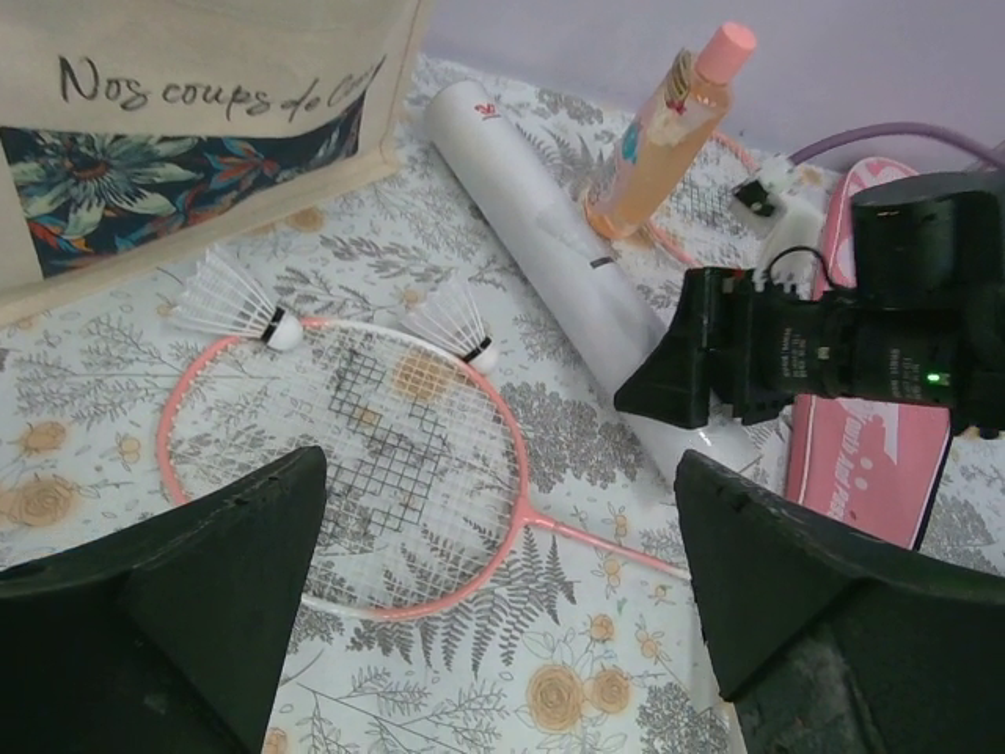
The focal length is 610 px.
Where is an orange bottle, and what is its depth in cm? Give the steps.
Position in the image: (647, 164)
Edge pixels: (641, 108), (699, 148)
Apparent size = √((699 - 641)² + (148 - 108)²) = 70 px
Actual size ≈ 5.9 cm
Depth = focal length · actual size / apparent size = 610 · 5.9 / 70 = 51.4 cm
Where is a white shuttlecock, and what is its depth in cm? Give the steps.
Position in the image: (222, 302)
Edge pixels: (186, 282), (301, 330)
Apparent size = √((301 - 186)² + (330 - 282)²) = 125 px
Actual size ≈ 7.7 cm
Depth = focal length · actual size / apparent size = 610 · 7.7 / 125 = 37.6 cm
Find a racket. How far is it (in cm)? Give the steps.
Position in the image: (427, 511)
Edge pixels: (331, 610), (498, 395)
Apparent size = √((498 - 331)² + (610 - 395)²) = 272 px
Actual size ≈ 18.8 cm
Depth = focal length · actual size / apparent size = 610 · 18.8 / 272 = 42.2 cm
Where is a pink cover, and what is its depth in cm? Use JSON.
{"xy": [864, 456], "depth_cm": 56.5}
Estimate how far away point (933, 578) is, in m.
0.07
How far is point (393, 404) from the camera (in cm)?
44.2
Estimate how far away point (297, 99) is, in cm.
31.8
